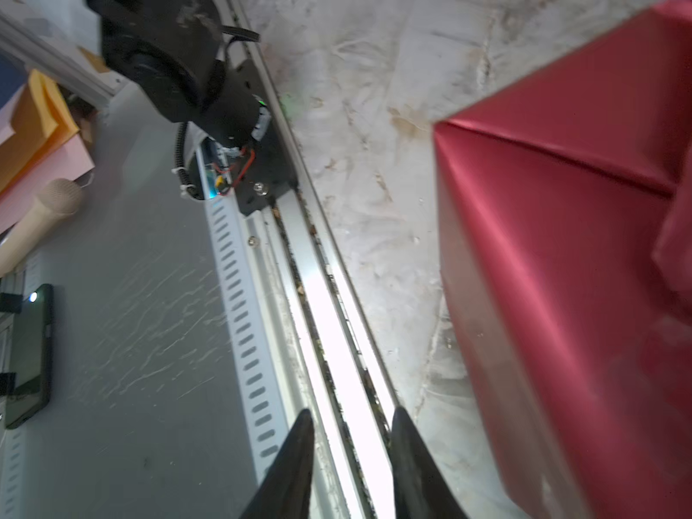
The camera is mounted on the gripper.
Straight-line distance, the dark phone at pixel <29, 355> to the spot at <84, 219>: 19 cm.
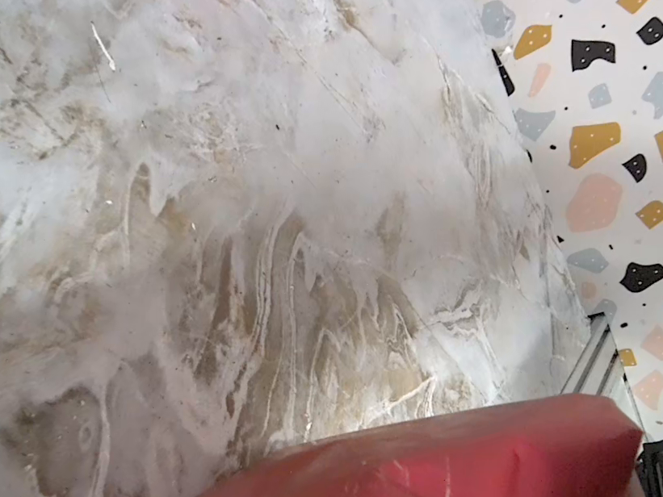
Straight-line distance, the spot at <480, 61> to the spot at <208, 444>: 49 cm.
